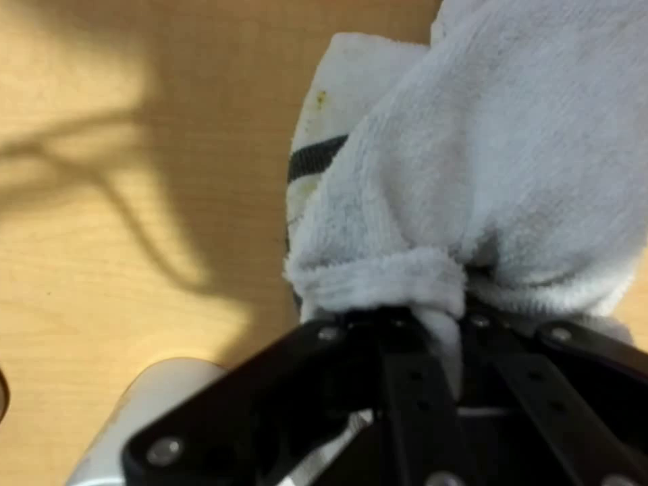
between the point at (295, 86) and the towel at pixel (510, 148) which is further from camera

the point at (295, 86)

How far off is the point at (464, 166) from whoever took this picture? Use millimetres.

137 millimetres

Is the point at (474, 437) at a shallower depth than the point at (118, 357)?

yes

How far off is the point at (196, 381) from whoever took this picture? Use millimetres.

259 millimetres

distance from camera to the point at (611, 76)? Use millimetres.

126 millimetres

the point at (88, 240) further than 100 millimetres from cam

yes

